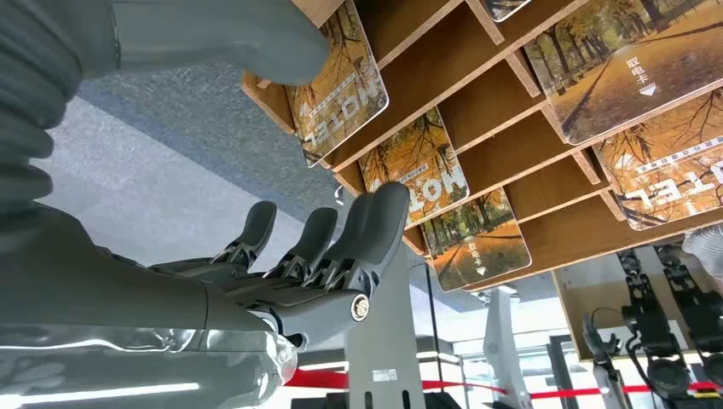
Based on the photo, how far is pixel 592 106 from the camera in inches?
5.63

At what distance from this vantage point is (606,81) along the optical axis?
14.1 centimetres

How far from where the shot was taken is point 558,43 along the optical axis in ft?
0.492

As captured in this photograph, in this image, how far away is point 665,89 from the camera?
132mm

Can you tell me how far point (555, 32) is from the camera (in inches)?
5.93

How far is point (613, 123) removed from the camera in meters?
0.140

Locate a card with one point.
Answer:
[421,179]

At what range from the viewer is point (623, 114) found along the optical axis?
0.452 ft
